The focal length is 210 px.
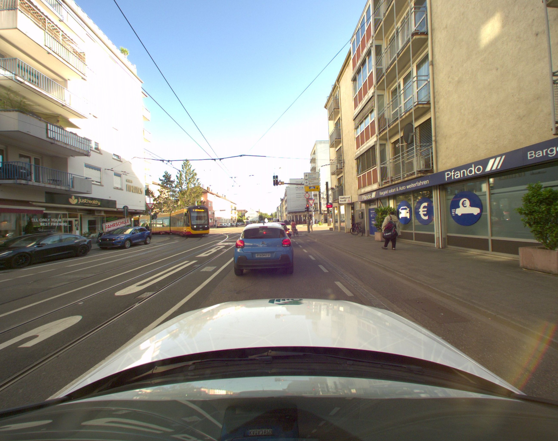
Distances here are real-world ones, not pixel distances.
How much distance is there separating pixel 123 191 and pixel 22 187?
28.6 feet

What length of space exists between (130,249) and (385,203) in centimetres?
1700

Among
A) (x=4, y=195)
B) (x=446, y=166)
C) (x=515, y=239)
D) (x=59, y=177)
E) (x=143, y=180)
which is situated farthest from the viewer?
(x=143, y=180)

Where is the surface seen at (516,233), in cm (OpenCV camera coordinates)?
(649, 39, 579)

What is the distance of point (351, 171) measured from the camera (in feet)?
56.6

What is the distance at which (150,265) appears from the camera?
7.72 meters

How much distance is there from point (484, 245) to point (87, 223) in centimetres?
2671

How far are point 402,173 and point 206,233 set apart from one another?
63.8ft

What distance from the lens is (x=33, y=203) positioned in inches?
511

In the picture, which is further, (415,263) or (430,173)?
(430,173)

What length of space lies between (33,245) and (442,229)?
63.6 ft

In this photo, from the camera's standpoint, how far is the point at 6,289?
533 cm

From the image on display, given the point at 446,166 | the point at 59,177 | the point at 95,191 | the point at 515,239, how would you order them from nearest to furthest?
1. the point at 515,239
2. the point at 446,166
3. the point at 59,177
4. the point at 95,191

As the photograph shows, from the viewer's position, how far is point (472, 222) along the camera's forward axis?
7.02 metres

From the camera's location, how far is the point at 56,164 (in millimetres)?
15229

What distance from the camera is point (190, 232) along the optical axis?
2229 cm

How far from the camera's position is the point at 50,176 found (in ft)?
49.5

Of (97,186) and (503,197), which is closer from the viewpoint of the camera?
(503,197)

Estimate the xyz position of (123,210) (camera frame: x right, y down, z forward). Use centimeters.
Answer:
(-1585, -81, 2075)

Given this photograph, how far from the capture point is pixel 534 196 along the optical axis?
454 cm

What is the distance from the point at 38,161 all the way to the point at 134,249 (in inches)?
367

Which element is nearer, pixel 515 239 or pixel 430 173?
pixel 515 239

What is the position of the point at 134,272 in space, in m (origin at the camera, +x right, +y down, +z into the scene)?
(-4.81, 1.70, 6.75)
